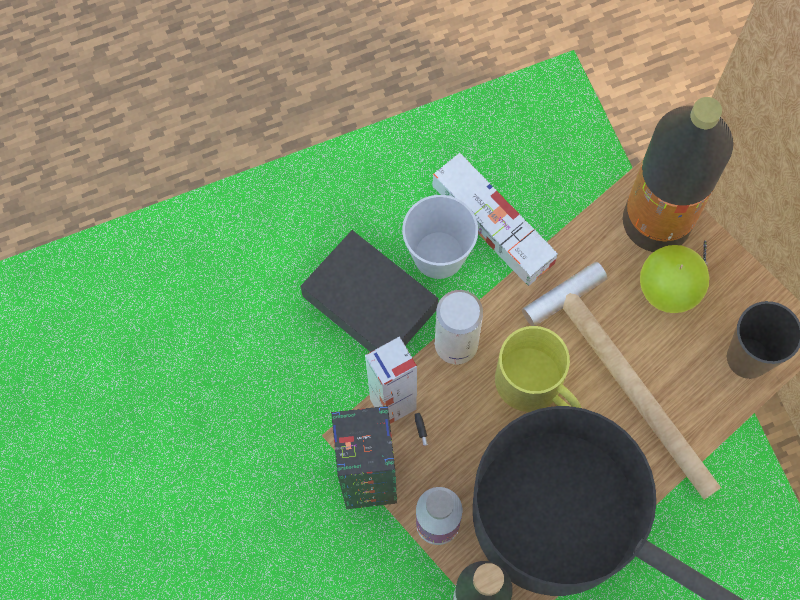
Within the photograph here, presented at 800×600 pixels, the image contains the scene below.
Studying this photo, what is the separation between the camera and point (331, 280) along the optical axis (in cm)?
167.6

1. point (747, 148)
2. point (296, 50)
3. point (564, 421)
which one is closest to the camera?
point (564, 421)

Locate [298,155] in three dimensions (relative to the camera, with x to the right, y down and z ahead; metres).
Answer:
(-0.130, -0.186, 1.776)

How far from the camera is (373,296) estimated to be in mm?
1669

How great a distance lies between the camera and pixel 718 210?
236.8cm

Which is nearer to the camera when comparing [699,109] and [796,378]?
[699,109]

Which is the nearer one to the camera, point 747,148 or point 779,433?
point 747,148

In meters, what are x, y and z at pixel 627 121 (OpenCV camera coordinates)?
(0.426, -0.334, 2.589)

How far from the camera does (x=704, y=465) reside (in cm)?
162.3

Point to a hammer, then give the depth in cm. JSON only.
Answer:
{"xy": [620, 369], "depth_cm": 165.4}

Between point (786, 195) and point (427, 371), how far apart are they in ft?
2.345

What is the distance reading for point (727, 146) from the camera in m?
1.502

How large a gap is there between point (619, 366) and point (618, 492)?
0.491ft

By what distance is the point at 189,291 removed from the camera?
5.638 ft

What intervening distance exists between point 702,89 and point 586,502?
1222mm

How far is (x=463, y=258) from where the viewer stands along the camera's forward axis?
1640mm

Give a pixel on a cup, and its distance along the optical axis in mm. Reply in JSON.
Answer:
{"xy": [440, 234], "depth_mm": 1735}

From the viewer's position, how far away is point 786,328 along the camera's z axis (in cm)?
161.5

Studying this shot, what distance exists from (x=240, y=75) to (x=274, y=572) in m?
1.270
